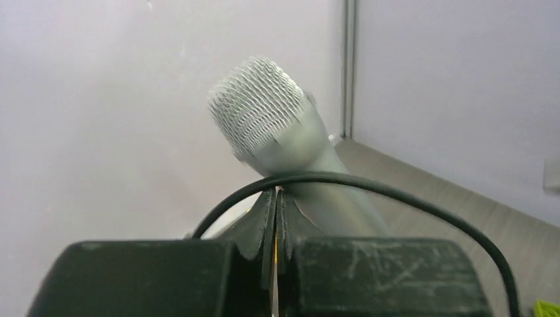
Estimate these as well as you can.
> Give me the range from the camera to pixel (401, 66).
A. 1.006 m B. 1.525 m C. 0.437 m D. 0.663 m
D
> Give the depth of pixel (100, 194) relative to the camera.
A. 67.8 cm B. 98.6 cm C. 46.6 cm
C
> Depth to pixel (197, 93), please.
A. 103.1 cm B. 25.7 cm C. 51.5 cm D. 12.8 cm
C
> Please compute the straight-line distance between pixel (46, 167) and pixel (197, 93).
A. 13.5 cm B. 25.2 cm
B
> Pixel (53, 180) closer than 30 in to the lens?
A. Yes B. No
A
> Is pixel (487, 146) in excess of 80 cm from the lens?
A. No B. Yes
A
